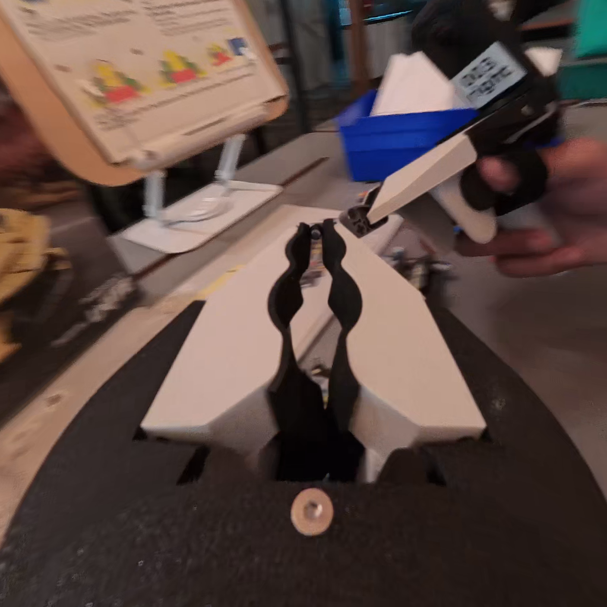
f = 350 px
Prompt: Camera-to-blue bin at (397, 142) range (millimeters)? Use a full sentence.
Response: Judging by eye, the blue bin at (397, 142) is 474 millimetres from the camera.

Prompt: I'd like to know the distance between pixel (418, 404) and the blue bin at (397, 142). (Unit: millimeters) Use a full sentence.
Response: The estimated distance from the blue bin at (397, 142) to pixel (418, 404) is 489 millimetres.

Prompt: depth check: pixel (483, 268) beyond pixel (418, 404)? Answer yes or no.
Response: Yes

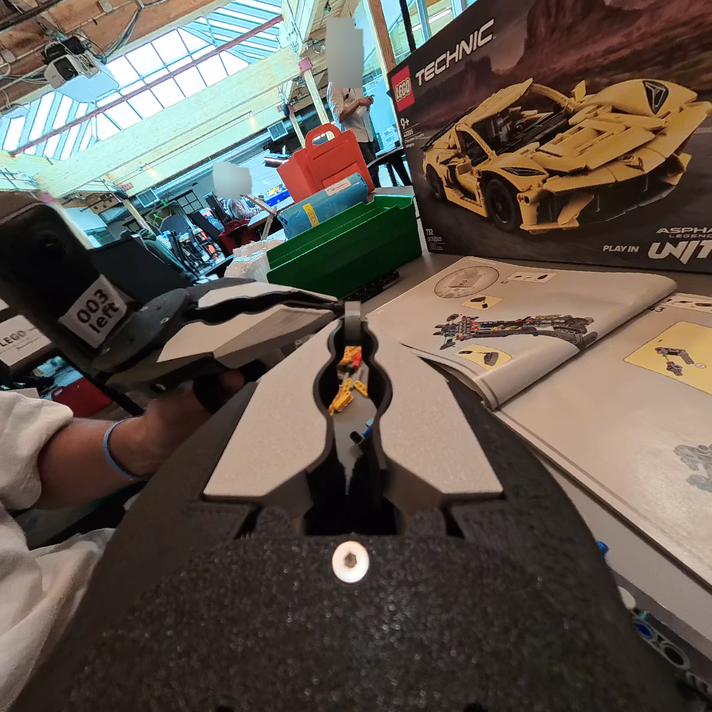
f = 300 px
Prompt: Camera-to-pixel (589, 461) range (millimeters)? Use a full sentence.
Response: Judging by eye, pixel (589, 461) is 180 millimetres from the camera.

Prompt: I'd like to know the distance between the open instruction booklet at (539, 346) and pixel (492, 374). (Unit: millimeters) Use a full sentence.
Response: The estimated distance from pixel (492, 374) to the open instruction booklet at (539, 346) is 46 millimetres.

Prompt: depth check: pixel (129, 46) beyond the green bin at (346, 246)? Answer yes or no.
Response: Yes

